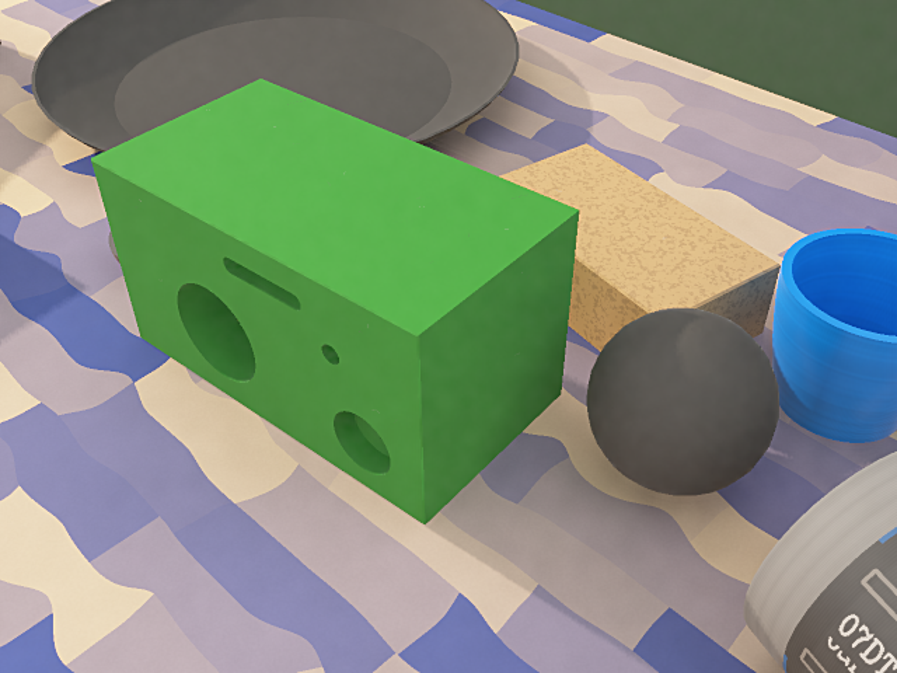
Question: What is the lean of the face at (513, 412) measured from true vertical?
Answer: 0°

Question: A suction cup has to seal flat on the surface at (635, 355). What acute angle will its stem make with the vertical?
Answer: 37°

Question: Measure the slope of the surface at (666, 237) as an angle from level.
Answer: 0°

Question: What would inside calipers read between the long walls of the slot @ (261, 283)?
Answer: 0.2 in

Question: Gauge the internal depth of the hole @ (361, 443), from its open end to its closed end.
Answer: 0.3 in

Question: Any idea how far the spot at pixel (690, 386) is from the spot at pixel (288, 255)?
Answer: 4.6 in

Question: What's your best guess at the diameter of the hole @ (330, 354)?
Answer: 0.3 in

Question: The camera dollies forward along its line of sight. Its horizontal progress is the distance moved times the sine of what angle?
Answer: 49°

